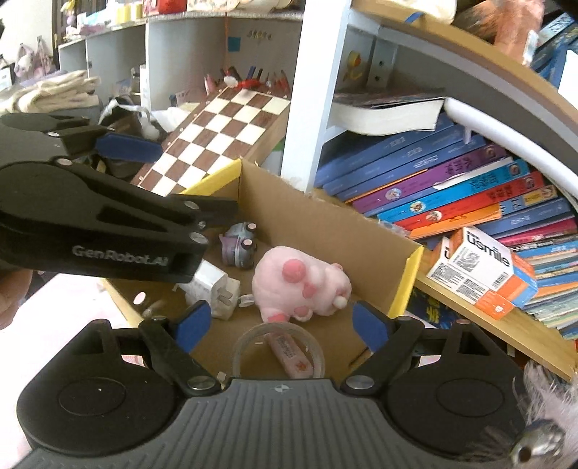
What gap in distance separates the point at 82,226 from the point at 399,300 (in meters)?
0.226

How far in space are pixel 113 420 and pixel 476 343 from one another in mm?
104

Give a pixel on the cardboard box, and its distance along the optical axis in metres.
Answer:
(324,223), 0.299 metres

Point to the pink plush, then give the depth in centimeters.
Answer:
(297, 285), 25.9 centimeters

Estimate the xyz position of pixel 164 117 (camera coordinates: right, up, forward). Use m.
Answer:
(-0.233, 0.246, 0.465)

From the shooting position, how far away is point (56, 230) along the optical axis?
0.189 feet

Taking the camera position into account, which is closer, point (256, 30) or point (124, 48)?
point (256, 30)

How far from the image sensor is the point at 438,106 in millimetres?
222

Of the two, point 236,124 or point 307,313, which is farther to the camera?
point 236,124

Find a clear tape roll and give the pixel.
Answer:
(277,349)

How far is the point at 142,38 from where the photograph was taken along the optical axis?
62.6cm

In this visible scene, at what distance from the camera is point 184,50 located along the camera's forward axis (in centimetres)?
48.3

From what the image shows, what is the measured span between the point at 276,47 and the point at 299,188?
0.422 m

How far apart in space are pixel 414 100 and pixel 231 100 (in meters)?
0.273

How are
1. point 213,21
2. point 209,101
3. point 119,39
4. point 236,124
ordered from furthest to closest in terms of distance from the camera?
point 119,39 > point 213,21 > point 209,101 > point 236,124

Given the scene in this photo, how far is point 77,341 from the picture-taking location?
2.52 inches

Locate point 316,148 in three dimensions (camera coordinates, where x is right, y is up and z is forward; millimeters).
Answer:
(41, 104, 292)

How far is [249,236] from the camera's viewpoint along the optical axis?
1.110ft

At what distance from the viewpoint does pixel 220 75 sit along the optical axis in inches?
21.10

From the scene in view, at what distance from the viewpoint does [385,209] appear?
373 millimetres
